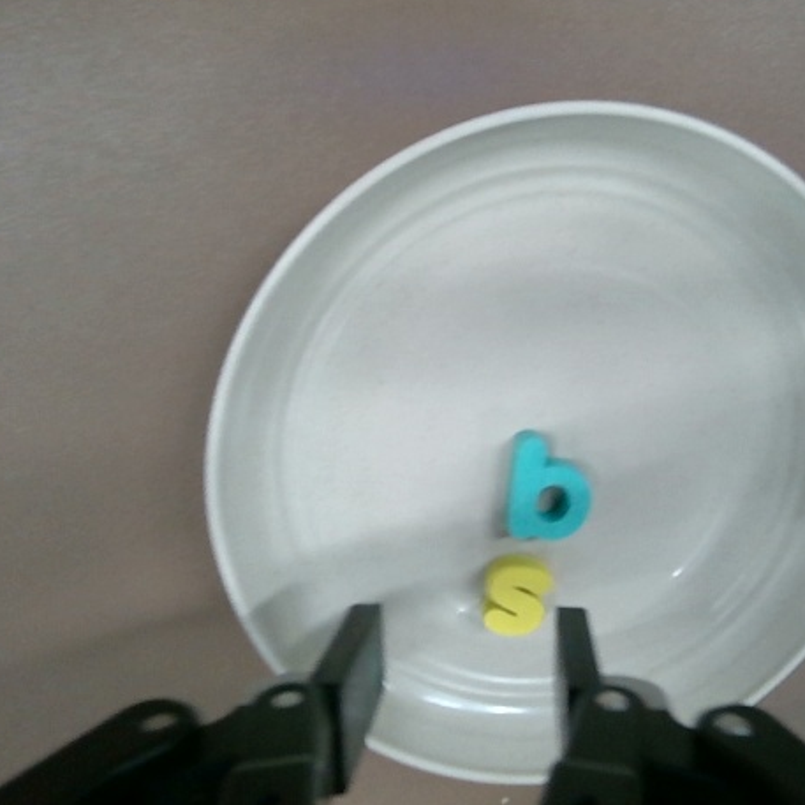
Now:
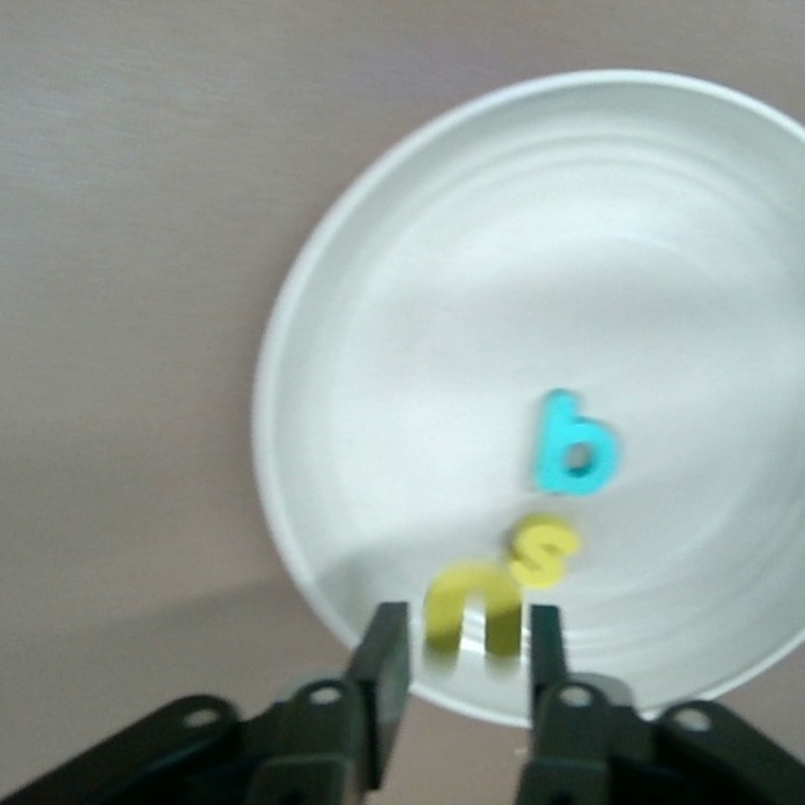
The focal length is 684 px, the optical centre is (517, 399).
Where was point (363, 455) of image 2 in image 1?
[325, 508]
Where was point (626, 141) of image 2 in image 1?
[587, 173]
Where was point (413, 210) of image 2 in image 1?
[366, 252]
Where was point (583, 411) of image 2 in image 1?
[555, 452]
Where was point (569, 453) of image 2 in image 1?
[542, 498]
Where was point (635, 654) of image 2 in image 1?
hidden
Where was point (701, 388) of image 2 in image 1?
[675, 420]
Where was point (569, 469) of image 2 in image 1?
[542, 513]
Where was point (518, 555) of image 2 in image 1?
[487, 600]
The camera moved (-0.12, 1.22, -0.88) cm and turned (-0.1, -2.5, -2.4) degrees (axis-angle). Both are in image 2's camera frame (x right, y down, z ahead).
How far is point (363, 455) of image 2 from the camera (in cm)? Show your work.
Same point in image 1: (325, 508)
Lens distortion: small
Corrected for the turn = (325, 508) rotated by (0.1, 2.5, 2.4) degrees = (353, 498)
Disparity in y = 498 - 455 = 43 px
Pixels from centre = 498 - 399 = 99 px
Depth = (focal length * move down - pixels from centre * move ahead) / disparity = (684 * 1.22 - 99 * (-0.88)) / 43 = (834.48 - (-87.12)) / 43 = 921.6 / 43 = 21.4 cm
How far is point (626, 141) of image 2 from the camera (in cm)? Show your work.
Same point in image 1: (587, 173)
Lens distortion: small
Corrected for the turn = (587, 173) rotated by (0.1, 2.5, 2.4) degrees = (627, 174)
Disparity in y = 174 - 141 = 33 px
Pixels from centre = 174 - 399 = -225 px
Depth = (focal length * move down - pixels from centre * move ahead) / disparity = (684 * 1.22 - (-225) * (-0.88)) / 33 = (834.48 - 198) / 33 = 636.48 / 33 = 19.3 cm
